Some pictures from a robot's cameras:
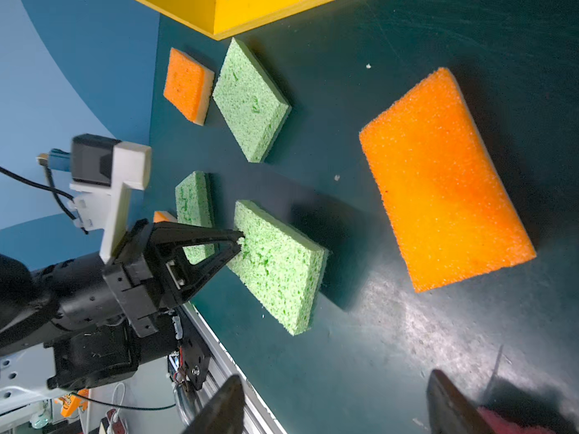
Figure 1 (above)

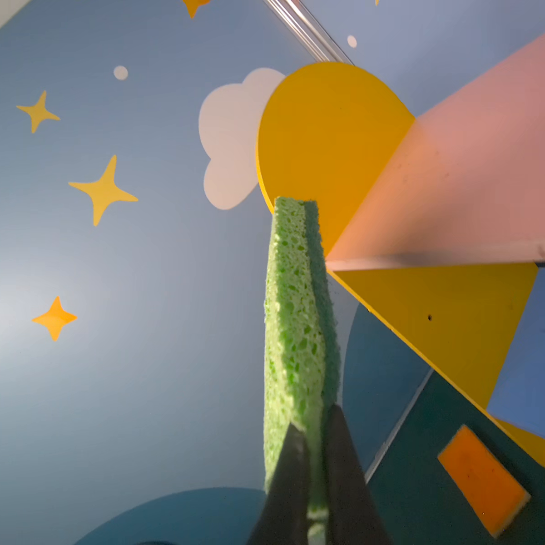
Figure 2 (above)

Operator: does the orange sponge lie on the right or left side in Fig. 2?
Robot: Right
